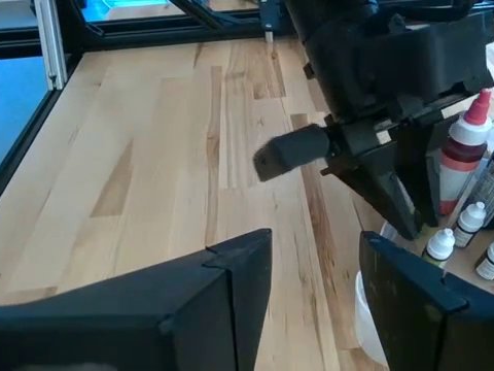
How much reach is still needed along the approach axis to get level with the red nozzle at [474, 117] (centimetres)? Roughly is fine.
14
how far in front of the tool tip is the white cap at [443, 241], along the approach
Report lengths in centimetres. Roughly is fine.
12
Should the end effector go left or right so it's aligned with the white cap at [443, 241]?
right
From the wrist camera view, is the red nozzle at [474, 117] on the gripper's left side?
Nope.
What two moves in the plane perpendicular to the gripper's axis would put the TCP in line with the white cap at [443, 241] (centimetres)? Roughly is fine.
10 right, 7 down
